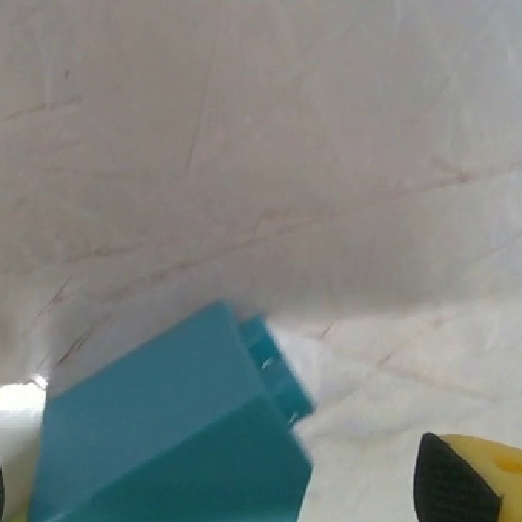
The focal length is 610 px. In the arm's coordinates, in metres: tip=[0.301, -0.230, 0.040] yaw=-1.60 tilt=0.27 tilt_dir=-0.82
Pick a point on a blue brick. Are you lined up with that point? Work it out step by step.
Blue brick: at (167, 484)
Going straight down, the gripper lands at: (208, 467)
Error right in the image ≈ -0.007 m
Error up in the image ≈ 0.005 m (measured in the arm's xy plane; from this camera angle, the point appears below the landing spot)
Image right, in the arm's axes = (cos(yaw), sin(yaw)) = (cos(-1.60), sin(-1.60)) = (-0.029, -1.000)
Image up, in the arm's axes = (-sin(yaw), cos(yaw)) = (1.000, -0.029)
Move = error right × image right + error up × image up = -0.007 × (-0.029, -1.000) + 0.005 × (1.000, -0.029) = (0.005, 0.007) m
New position = tip + move = (0.301, -0.230) + (0.005, 0.007) = (0.306, -0.223) m
Distance to move = √(0.005² + 0.007²) = 0.009 m
Lined up (within 0.02 m)? 0.009 < 0.02, so yes
